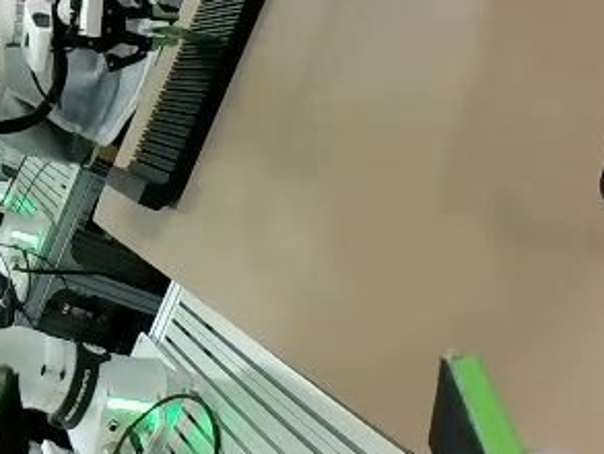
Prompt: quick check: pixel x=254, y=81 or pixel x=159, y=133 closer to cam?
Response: Pixel x=254, y=81

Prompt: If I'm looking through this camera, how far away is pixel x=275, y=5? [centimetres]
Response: 88.6 cm

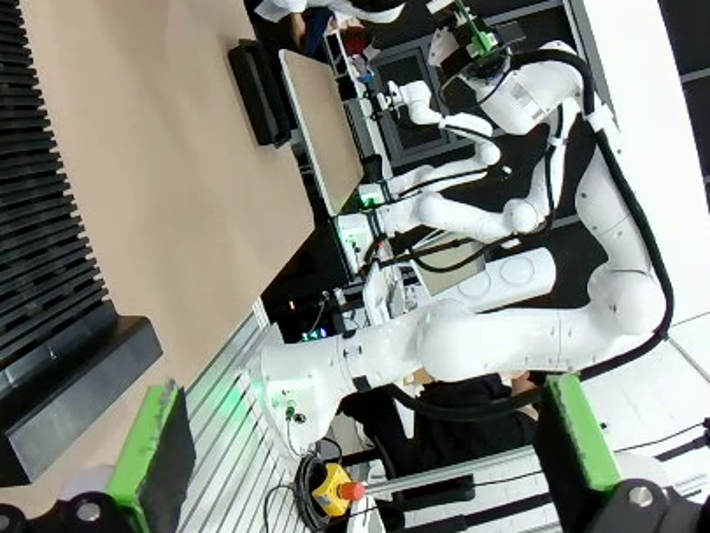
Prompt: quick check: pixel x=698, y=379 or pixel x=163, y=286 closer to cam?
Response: Pixel x=163, y=286

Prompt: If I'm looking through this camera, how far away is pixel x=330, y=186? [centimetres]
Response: 222.8 cm

